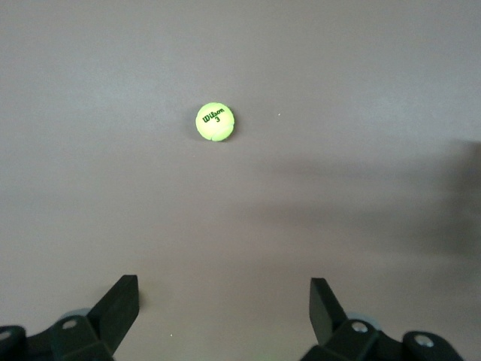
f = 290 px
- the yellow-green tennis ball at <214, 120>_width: 2.6 inches
